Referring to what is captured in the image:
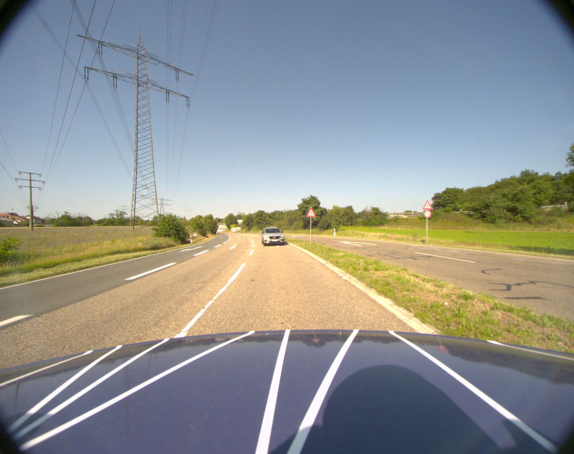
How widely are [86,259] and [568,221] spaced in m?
63.9

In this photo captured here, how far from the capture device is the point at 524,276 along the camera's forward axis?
587cm

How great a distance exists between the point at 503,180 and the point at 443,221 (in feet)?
126

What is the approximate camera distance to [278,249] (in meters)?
15.3

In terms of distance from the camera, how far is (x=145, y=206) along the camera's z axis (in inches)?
2252

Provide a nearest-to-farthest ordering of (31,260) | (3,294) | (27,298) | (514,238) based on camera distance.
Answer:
1. (27,298)
2. (3,294)
3. (31,260)
4. (514,238)

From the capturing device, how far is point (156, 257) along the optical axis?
13.4 metres

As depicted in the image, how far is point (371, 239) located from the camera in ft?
70.0

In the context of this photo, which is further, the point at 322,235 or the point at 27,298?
the point at 322,235

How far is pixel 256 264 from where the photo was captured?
936 cm

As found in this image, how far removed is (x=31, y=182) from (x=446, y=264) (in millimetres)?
92179

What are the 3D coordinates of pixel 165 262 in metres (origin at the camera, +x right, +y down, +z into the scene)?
(-6.61, 1.79, 10.89)

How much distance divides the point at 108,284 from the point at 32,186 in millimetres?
82631

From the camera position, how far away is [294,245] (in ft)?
54.7

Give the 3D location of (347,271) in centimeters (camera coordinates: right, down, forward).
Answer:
(190, 133, 647)

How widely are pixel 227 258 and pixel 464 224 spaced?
52802 mm

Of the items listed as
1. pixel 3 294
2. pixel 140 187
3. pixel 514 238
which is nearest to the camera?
pixel 3 294

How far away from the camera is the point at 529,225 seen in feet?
120

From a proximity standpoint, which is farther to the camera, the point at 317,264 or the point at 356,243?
the point at 356,243

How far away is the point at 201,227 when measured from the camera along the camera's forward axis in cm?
5001

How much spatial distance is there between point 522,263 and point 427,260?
2.95 m

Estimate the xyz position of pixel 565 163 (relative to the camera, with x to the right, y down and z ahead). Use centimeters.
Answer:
(1118, -264, 812)

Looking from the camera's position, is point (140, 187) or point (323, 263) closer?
point (323, 263)
